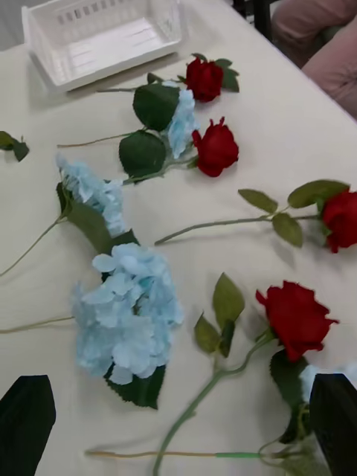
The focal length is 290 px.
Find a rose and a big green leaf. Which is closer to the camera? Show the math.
Rose: at (204, 82), depth ≈ 58.0 cm
Big green leaf: at (227, 301), depth ≈ 37.6 cm
Comparison: 37.6 < 58.0
Closer: big green leaf
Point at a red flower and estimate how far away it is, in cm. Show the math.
Location: (294, 314)
Endpoints: (283, 284), (319, 350)
Span in the image = √((319 - 283)² + (350 - 284)²) = 75 px
Real span ≈ 8.0 cm
Distance = focal length × real span / span in the image = 290 × 8.0 / 75 = 30.9 cm
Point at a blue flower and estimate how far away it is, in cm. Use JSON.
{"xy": [81, 181], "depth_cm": 43.0}
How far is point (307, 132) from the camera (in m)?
0.532
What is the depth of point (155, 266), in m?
0.374
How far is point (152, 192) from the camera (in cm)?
52.3
